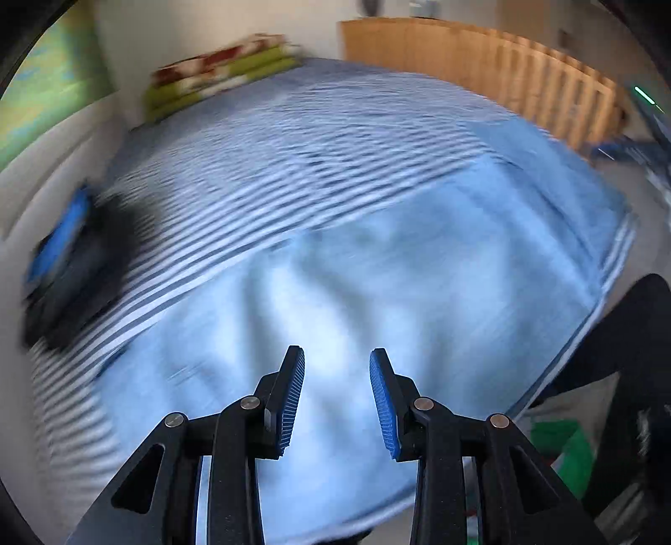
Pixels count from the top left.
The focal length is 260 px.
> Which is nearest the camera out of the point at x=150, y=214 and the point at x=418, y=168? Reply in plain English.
It looks like the point at x=418, y=168 is nearer.
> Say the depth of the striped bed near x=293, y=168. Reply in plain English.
About 0.401 m from the camera.
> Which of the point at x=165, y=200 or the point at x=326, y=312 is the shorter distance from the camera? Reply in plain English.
It looks like the point at x=326, y=312 is nearer.
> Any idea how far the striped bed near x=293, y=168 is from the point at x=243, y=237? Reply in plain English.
0.160 m or so.
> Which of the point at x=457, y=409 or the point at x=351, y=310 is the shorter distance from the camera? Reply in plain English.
That would be the point at x=457, y=409.
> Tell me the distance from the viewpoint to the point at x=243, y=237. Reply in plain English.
Approximately 0.325 m.
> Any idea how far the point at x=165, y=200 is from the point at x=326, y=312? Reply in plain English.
The distance is about 0.442 m.
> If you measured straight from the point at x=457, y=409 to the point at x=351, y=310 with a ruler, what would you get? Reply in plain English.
That's roughly 0.123 m.
